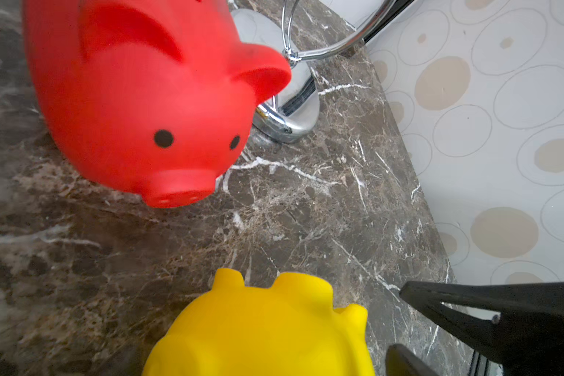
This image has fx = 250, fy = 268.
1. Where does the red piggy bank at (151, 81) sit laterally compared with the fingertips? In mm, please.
39 mm left, approximately.
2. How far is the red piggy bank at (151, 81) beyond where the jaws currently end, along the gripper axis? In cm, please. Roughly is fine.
4 cm more.
